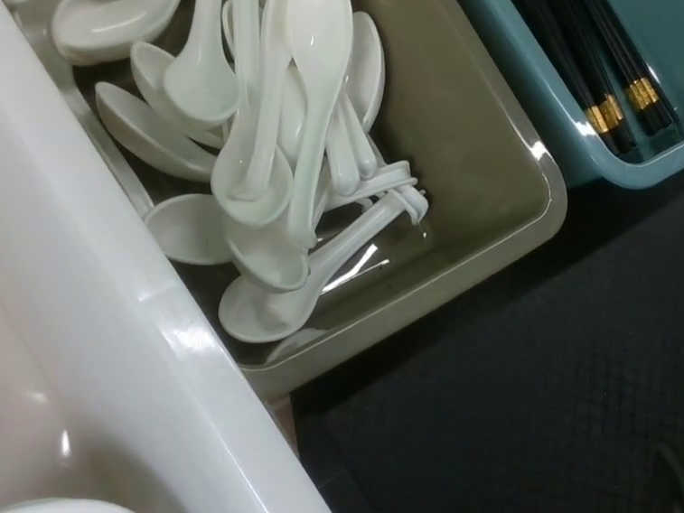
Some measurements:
the surface at <252, 304> vs the surface at <201, 458> farther:
The surface at <252, 304>.
the surface at <328, 474> distance from lens:
415 mm.
the surface at <543, 483> depth estimate:
453 mm.
viewer distance to the surface at <413, 129>:
480 mm.
estimated depth of the surface at <56, 52>:
410 mm.
the surface at <453, 446> depth:
443 mm.
distance from the surface at <413, 129> to the surface at <252, 304>:
150 mm.
